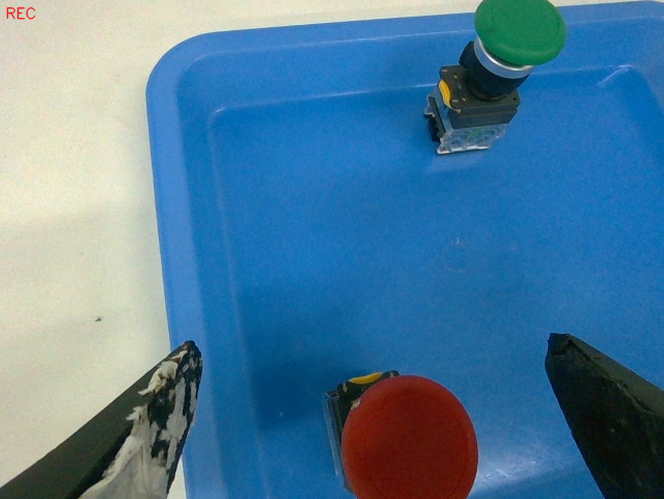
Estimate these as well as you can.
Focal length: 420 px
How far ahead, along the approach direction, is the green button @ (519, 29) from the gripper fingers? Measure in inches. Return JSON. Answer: {"answer_in": 4.7}
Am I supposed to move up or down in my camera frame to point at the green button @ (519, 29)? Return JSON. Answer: {"answer": "up"}
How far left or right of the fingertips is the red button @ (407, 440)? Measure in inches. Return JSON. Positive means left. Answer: {"left_in": -0.4}
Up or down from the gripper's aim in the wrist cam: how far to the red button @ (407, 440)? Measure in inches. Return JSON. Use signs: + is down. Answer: {"down_in": 1.1}
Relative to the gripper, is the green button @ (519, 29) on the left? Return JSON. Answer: {"answer": false}
